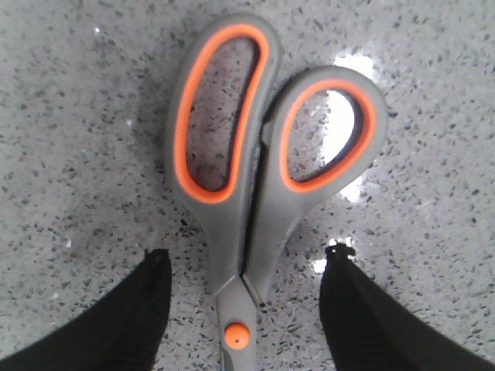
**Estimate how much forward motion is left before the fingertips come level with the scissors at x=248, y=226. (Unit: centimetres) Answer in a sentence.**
The forward offset of the scissors at x=248, y=226 from the gripper's fingertips along the approach axis is 3.4 cm.

